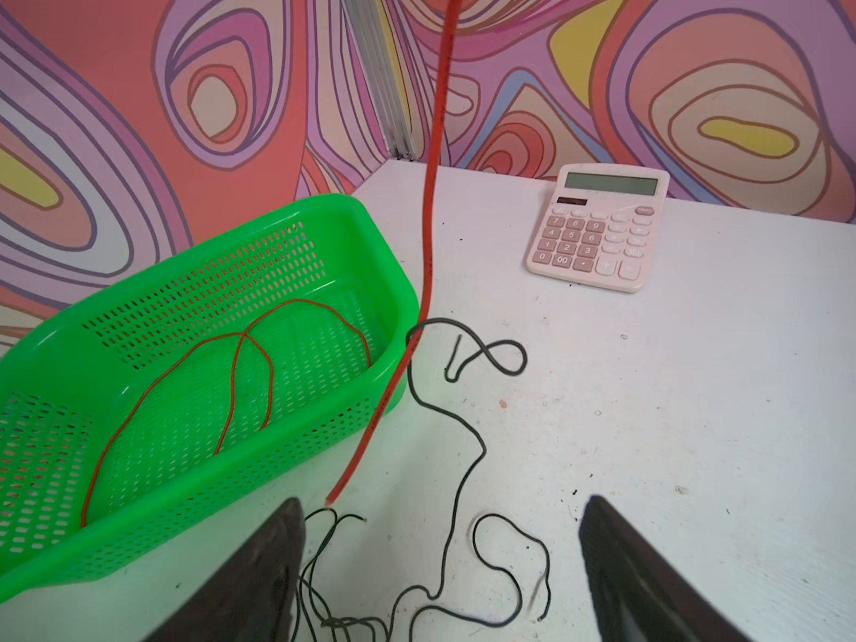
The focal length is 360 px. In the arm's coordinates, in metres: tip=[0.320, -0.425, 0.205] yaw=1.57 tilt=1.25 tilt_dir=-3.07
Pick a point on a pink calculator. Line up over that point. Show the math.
Pink calculator: at (598, 227)
Where the gripper would land: (499, 620)
Error right in the picture ≈ 0.146 m
Error up in the picture ≈ 0.306 m
Picture right, in the arm's axes = (cos(yaw), sin(yaw)) = (cos(1.57), sin(1.57)) = (0.001, 1.000)
Picture up, in the arm's axes = (-sin(yaw), cos(yaw)) = (-1.000, 0.001)
Move = error right × picture right + error up × picture up = 0.146 × (0.001, 1.000) + 0.306 × (-1.000, 0.001) = (-0.306, 0.146) m
New position = tip + move = (0.320, -0.425) + (-0.306, 0.146) = (0.014, -0.279) m
Distance to move = √((-0.306)² + 0.146²) = 0.339 m
Already lined up (within 0.02 m)? 0.339 ≥ 0.02, so no
